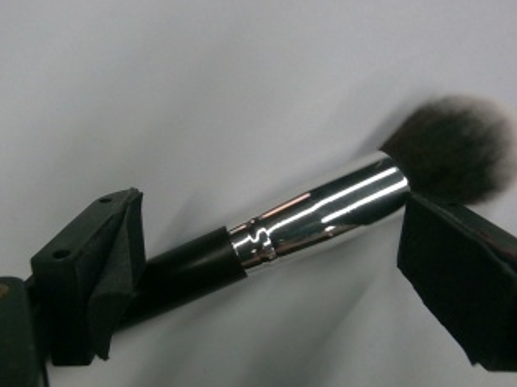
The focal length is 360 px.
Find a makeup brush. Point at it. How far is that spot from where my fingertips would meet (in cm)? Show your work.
Where the fingertips would meet: pixel (267, 219), depth ≈ 11.4 cm
Makeup brush: pixel (447, 158), depth ≈ 11.4 cm
Forward = object depth − fingertip depth = 11.4 − 11.4 = 0.0 cm
Right of the fingertips ≈ 5.8 cm
Down from the fingertips ≈ -2.0 cm
Straight-line distance = √(forward² + right² + down²) = √(0.0² + 5.8² + (-2.0)²) = 6.1 cm
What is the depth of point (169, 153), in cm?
11.7
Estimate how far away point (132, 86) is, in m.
0.120
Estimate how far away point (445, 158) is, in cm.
11.4
